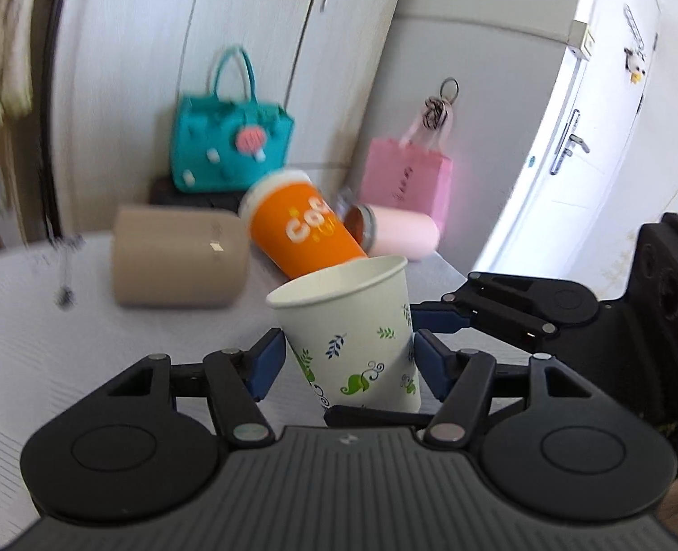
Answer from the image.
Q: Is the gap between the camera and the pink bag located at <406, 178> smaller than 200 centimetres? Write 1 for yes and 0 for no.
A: 1
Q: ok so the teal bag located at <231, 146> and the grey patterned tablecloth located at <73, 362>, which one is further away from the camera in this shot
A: The teal bag.
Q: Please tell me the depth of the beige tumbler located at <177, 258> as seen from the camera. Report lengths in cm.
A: 21.3 centimetres.
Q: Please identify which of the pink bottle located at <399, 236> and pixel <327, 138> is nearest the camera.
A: The pink bottle located at <399, 236>.
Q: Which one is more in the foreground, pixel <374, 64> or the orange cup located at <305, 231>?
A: The orange cup located at <305, 231>.
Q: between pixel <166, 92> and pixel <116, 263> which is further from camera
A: Pixel <166, 92>.
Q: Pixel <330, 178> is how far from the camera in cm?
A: 129.3 centimetres.
